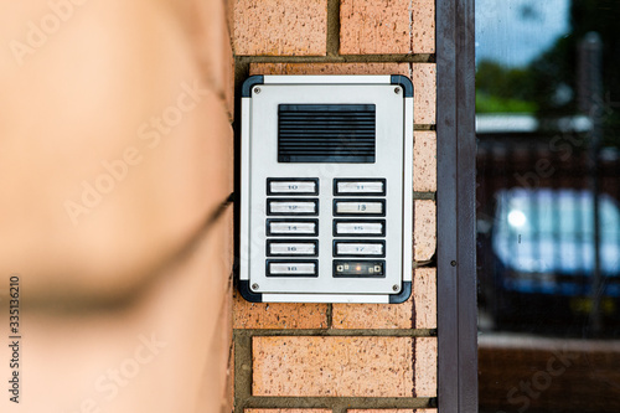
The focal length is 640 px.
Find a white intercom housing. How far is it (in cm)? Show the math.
Position in the image: (325, 187)
Edges: (325, 301), (327, 76)
Size in the image = sqrt((327 - 325)**2 + (301 - 76)**2) = 225 px
Actual size ~ 27.9 cm
Depth = focal length * actual size / size in the image = 640 * 27.9 / 225 = 79.4 cm
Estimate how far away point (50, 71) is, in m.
0.398
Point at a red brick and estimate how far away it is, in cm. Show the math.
Position in the image: (332, 366)
Edges: (253, 366), (427, 355)
Size in the image = sqrt((427 - 253)**2 + (366 - 355)**2) = 174 px
Actual size ~ 22.4 cm
Depth = focal length * actual size / size in the image = 640 * 22.4 / 174 = 82.4 cm
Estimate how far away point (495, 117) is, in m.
0.863
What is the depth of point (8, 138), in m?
0.382
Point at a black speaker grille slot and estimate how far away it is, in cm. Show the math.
Position in the image: (326, 133)
Edges: (278, 133), (375, 133)
Size in the image = 375 - 278 = 97 px
Actual size ~ 12.0 cm
Depth = focal length * actual size / size in the image = 640 * 12.0 / 97 = 79.2 cm
